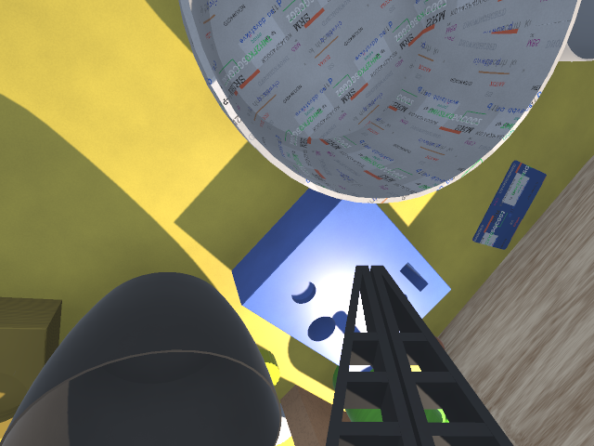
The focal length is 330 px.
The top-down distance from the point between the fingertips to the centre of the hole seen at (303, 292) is 7.4 centimeters.
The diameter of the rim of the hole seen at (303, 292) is 1.8 centimeters.
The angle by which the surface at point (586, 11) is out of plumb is 10 deg.
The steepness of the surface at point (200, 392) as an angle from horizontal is 76 deg.
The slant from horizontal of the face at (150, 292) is 79 deg.
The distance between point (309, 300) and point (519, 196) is 24.8 centimeters.
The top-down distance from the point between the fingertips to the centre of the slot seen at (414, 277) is 13.1 centimeters.
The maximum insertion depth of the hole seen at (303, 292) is 0.5 centimeters.
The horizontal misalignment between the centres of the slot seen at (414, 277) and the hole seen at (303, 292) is 9.3 centimeters.
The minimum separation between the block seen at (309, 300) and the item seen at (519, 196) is 6.6 centimeters.
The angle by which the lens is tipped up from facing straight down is 29 deg.
